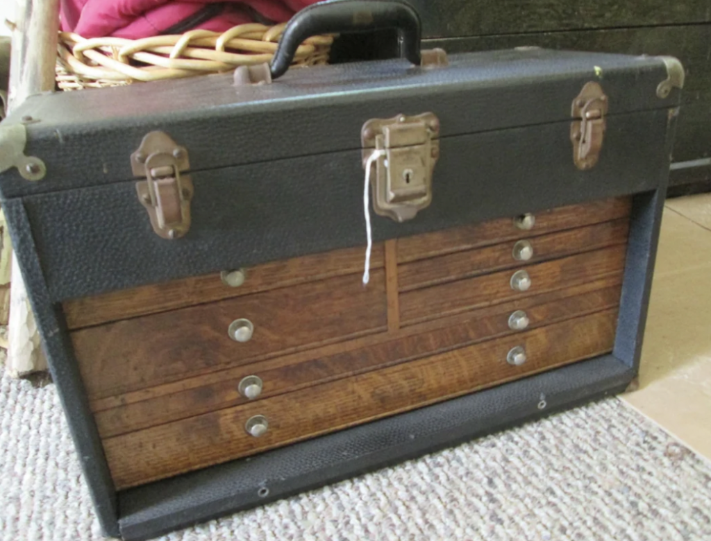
The real-world length of the metal latch at x=402, y=162 comes to approximately 0.07 m.
Judging from the image, the drawer front at x=348, y=357 is about 0.41 m long.
The distance from the drawer front at x=348, y=357 to the metal latch at x=402, y=162 is 0.16 m.
